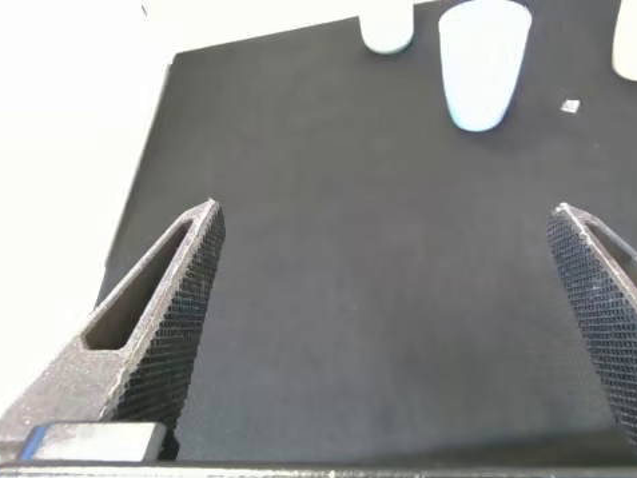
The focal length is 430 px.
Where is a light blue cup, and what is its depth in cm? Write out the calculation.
Position in the image: (485, 26)
Edge pixels: (442, 66), (520, 66)
Apparent size = 520 - 442 = 78 px
Actual size ≈ 7.0 cm
Distance = focal length · actual size / apparent size = 430 · 7.0 / 78 = 38.6 cm
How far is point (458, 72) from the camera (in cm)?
40.0
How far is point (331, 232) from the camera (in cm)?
40.1
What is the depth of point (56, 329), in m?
0.410
